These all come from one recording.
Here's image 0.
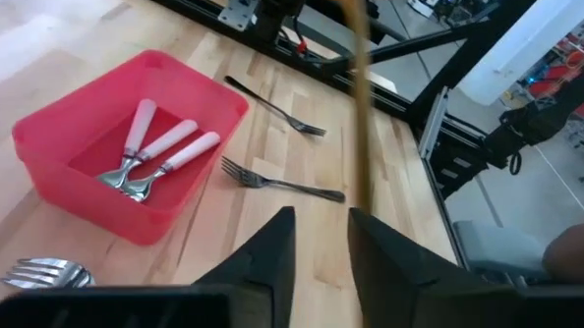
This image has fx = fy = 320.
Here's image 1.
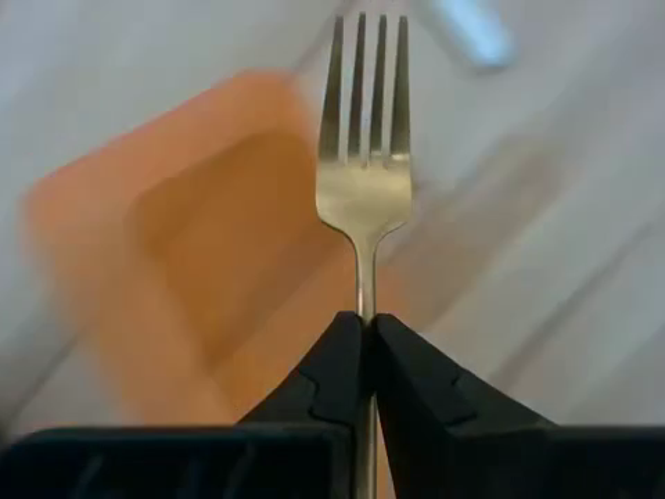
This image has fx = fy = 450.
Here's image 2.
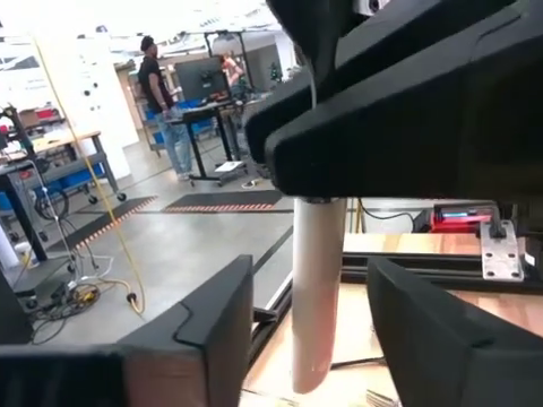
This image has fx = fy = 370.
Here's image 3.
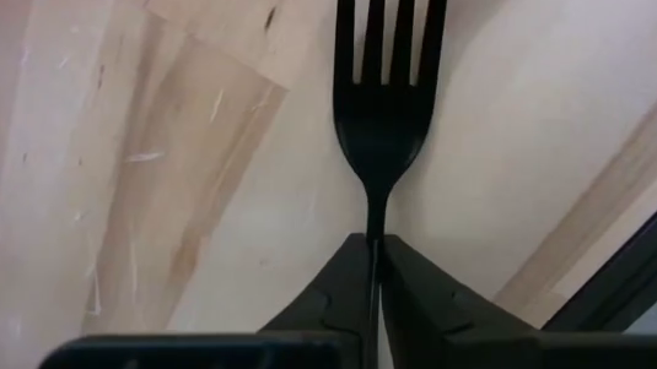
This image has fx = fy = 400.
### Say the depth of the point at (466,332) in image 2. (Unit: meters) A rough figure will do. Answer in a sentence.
The depth is 0.06 m.

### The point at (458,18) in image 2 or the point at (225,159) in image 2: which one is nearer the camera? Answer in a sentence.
The point at (458,18) in image 2 is the nearer one.

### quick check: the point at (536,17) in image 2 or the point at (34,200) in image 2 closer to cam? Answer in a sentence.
The point at (536,17) in image 2 is the nearer one.

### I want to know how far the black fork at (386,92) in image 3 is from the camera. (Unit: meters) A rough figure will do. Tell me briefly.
Roughly 0.09 m from the viewpoint.

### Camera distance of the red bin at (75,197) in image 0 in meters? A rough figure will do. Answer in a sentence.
I'd estimate 0.24 m.

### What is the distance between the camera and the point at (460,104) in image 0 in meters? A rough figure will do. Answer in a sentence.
It's roughly 3.70 m from the lens.

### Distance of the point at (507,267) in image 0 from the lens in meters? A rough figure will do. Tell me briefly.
Maybe 0.60 m.

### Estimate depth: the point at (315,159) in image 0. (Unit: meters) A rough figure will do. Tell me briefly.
Maybe 0.46 m.

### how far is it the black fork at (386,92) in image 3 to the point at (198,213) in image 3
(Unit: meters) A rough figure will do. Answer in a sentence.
It's about 0.06 m.

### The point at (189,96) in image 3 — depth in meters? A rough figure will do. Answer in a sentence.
Its depth is about 0.10 m.

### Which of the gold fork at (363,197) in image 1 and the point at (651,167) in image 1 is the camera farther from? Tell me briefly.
the point at (651,167) in image 1

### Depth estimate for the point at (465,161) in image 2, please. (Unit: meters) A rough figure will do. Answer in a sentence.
The depth is 0.07 m.

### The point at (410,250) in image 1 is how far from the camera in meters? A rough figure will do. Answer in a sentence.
It's 0.24 m away.

